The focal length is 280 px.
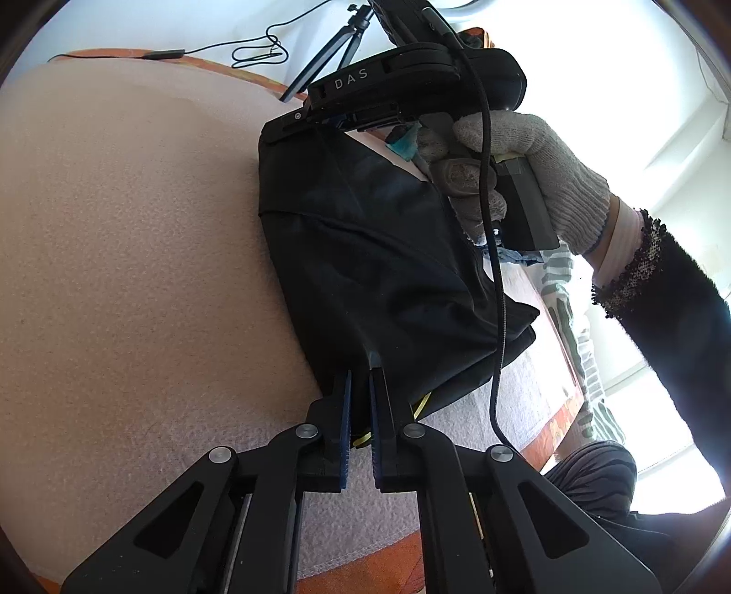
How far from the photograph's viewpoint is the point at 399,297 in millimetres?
166

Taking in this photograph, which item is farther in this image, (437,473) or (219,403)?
(219,403)

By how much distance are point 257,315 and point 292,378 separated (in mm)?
36

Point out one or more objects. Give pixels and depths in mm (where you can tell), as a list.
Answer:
- peach blanket [128, 256]: 99 mm
- cable [499, 293]

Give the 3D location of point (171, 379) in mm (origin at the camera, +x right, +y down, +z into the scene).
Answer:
(-76, 30, 91)

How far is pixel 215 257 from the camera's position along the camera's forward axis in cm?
13.2

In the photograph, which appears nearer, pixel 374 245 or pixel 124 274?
pixel 124 274

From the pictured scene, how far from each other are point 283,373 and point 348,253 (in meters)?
0.078

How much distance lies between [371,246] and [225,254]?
85 mm

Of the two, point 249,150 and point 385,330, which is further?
point 249,150

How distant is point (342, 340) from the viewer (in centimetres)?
13.8

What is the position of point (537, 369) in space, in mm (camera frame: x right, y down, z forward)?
(262, 98, 351)

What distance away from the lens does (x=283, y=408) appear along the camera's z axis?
118 millimetres

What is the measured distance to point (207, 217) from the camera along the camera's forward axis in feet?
0.463

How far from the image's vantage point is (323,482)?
65 millimetres

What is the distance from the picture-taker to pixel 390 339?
0.500 feet

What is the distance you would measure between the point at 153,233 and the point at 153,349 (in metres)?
0.064

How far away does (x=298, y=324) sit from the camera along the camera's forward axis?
147mm
